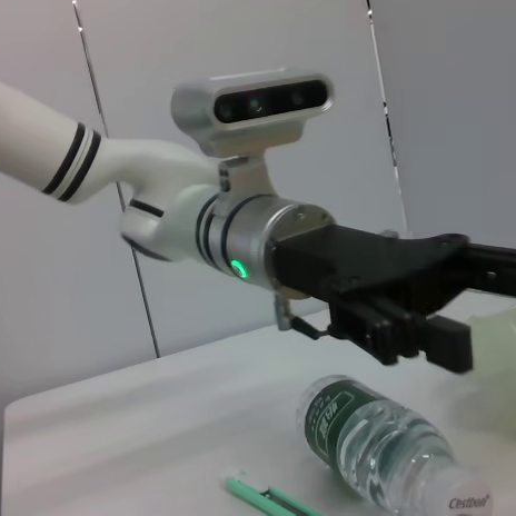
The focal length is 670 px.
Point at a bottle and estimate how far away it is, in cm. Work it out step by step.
Pixel: (393, 450)
Endpoints: (356, 494), (428, 423)
Span in the image = √((428 - 356)² + (494 - 423)²) = 101 px
Physical span ≈ 6.1 cm
Distance = focal length · physical span / span in the image = 670 · 6.1 / 101 = 40.5 cm
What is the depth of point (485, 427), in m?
0.50
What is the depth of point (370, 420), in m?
0.41
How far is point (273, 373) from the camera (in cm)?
73.0
